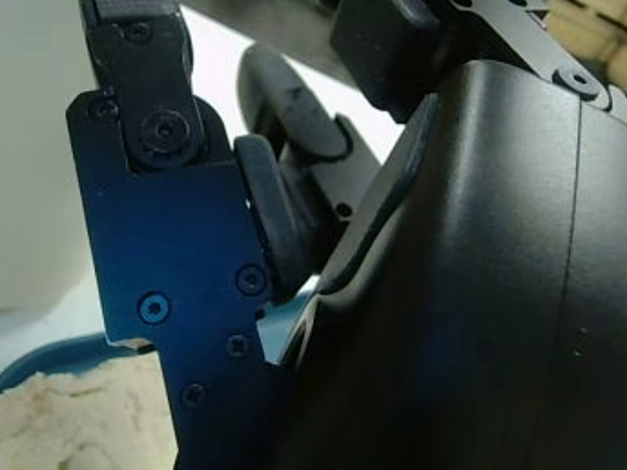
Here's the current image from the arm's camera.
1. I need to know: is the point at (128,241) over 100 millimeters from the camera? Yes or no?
No
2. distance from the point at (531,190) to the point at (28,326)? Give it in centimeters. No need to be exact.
Approximately 21 centimeters
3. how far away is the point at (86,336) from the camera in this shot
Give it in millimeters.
Approximately 214 millimeters
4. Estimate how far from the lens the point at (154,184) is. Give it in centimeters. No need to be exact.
Approximately 7 centimeters
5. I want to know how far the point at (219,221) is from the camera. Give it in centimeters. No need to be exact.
Approximately 8 centimeters
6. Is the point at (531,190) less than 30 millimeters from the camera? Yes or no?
No
